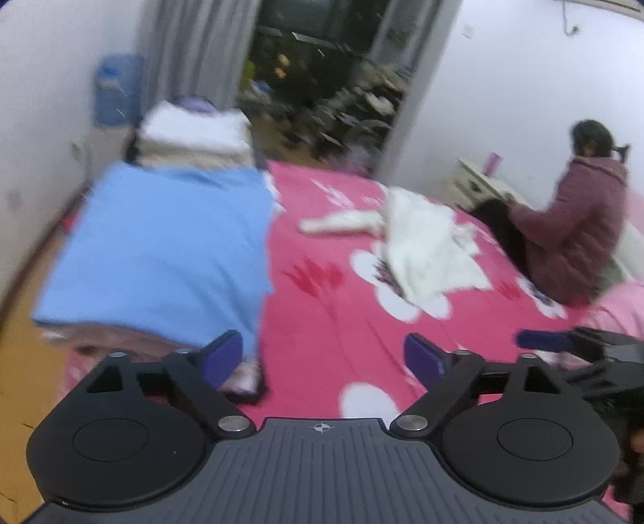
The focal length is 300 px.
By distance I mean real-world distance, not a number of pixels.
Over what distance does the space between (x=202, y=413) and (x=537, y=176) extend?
2081mm

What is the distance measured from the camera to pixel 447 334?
0.520 metres

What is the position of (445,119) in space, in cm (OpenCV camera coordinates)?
(73.5, -88.1, 157.9)

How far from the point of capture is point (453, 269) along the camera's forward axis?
2.232 feet

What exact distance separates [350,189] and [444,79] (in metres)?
1.200

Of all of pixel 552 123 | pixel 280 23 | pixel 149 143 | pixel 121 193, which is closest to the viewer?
pixel 121 193

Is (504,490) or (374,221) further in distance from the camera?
(374,221)

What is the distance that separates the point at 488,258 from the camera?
823 millimetres

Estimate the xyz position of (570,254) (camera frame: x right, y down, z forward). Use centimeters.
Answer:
(76.4, -3.0, 70.8)

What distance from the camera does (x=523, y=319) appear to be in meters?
0.639

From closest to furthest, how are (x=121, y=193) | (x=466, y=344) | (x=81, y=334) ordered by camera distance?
(x=81, y=334), (x=121, y=193), (x=466, y=344)

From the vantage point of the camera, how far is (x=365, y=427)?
0.198 ft

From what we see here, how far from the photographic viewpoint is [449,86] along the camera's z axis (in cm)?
144.7

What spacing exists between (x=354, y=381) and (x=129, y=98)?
139.2 cm

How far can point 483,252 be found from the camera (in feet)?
2.745

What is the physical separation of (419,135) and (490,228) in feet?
3.118

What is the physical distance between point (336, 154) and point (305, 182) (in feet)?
4.742

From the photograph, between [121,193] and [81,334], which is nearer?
[81,334]

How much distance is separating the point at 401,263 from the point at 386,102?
5.215 ft

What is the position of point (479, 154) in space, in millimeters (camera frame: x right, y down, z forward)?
(986, -697, 1647)

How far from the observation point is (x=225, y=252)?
25.3 cm

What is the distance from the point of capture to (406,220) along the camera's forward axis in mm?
685

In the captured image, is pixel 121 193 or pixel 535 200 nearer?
pixel 121 193
